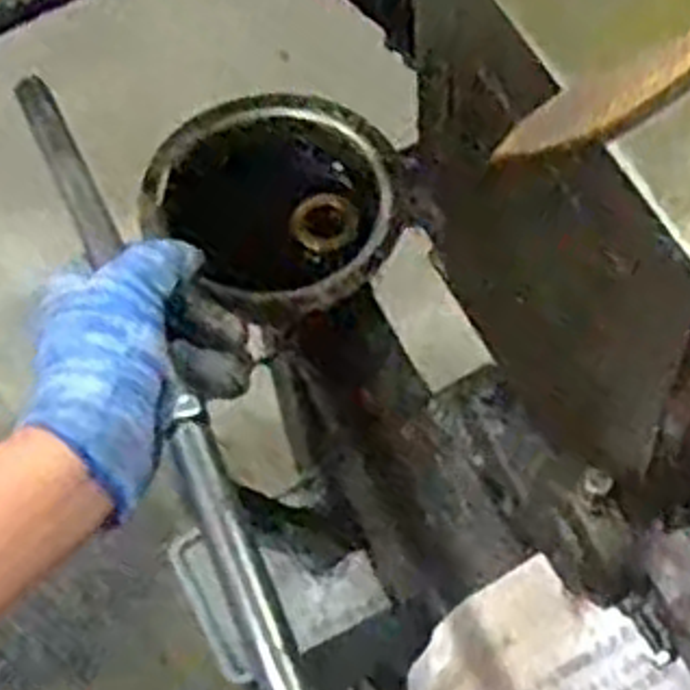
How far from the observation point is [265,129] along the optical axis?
2.212 feet

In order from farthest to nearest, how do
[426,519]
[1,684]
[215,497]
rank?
[1,684], [426,519], [215,497]

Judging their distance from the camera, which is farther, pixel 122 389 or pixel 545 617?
pixel 545 617

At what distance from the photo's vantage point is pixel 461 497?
0.646 metres

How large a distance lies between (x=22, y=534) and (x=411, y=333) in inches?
10.49

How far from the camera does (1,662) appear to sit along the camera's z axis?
1.308m

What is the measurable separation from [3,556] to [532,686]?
24.8cm

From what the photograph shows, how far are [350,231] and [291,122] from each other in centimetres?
6.4

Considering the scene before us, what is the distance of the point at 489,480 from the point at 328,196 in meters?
0.170

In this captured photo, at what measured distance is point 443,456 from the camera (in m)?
0.655

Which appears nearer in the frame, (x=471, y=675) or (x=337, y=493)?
(x=471, y=675)

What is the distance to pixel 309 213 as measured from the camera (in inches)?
26.53

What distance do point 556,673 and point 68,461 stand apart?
238 millimetres

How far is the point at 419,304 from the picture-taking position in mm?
667

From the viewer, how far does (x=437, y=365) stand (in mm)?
663

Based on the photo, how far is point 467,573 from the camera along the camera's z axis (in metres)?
0.631

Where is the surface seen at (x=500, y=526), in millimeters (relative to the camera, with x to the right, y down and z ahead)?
(77, 90, 636)

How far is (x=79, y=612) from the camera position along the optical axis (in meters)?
1.316

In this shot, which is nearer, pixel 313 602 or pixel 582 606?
pixel 582 606

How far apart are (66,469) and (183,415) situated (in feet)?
0.158

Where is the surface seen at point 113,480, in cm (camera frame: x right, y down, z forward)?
(-8.9, 5.2, 49.7)

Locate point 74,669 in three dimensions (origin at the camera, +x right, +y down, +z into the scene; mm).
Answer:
(-275, 331, 1316)

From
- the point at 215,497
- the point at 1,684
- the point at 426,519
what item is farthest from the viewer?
the point at 1,684
